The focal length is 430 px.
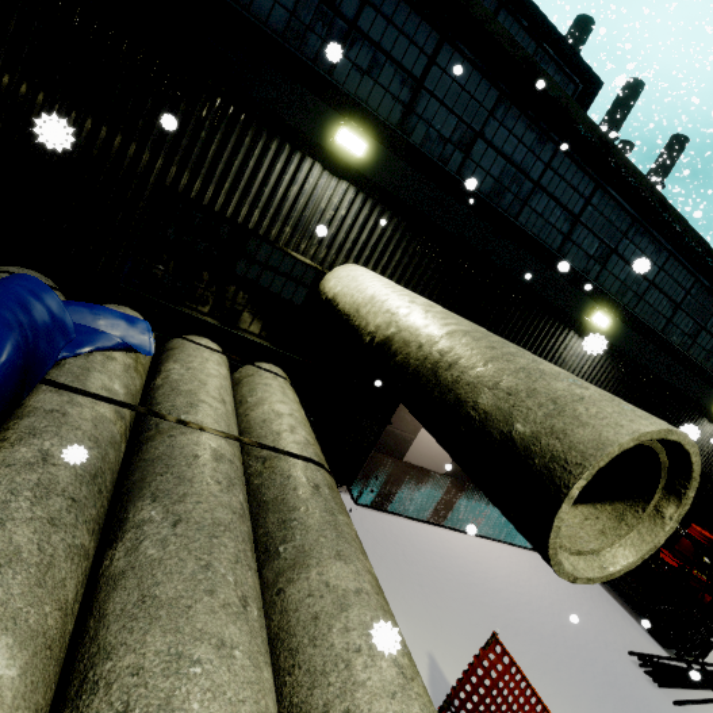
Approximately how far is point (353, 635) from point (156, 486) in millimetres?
1718

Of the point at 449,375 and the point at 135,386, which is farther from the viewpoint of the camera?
the point at 135,386

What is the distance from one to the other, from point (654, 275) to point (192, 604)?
34.5 ft

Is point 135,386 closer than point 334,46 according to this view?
No

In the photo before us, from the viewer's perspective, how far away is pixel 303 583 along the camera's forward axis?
9.89 feet

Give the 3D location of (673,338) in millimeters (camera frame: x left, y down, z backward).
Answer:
(-7497, -401, -10131)

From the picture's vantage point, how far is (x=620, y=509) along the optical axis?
2.78 metres

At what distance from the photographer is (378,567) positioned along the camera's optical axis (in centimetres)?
661

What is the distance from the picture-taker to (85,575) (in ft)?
8.23

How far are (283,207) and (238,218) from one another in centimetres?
65

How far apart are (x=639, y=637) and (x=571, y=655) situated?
10.2ft

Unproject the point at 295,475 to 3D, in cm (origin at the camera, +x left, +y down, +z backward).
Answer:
(58, 115, -414)

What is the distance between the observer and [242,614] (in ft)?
7.90

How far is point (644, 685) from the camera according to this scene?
7.30 metres

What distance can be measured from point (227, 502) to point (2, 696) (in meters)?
1.65

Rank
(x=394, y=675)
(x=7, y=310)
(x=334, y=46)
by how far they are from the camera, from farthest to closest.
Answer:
1. (x=334, y=46)
2. (x=7, y=310)
3. (x=394, y=675)

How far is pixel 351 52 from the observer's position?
603 cm

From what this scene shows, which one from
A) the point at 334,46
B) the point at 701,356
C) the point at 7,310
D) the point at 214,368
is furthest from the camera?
the point at 701,356

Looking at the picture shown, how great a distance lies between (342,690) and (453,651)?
4.24 metres

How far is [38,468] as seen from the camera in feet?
8.56

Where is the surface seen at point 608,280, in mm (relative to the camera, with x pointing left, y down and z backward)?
(-5198, -1548, -8878)

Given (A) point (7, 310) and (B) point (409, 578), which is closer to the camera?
(A) point (7, 310)

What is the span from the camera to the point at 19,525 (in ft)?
7.27
